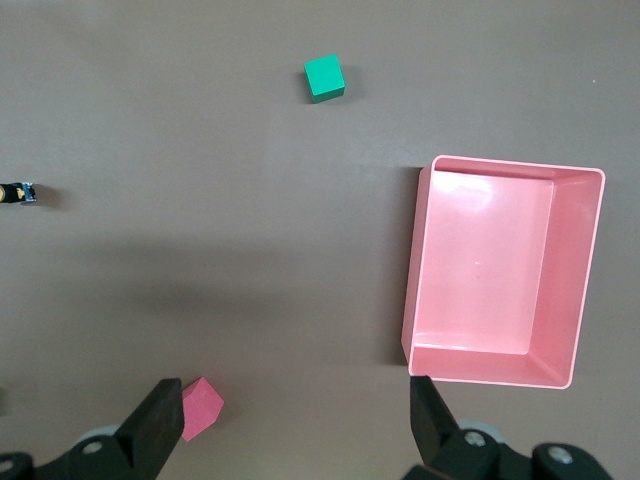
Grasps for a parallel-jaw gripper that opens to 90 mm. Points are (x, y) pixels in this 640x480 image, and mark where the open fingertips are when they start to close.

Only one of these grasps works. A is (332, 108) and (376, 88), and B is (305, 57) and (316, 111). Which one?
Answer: B

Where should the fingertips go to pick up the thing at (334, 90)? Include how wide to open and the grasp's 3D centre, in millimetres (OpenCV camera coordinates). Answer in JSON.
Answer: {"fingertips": [[302, 87], [346, 74]], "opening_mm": 69, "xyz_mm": [3, -242, 582]}

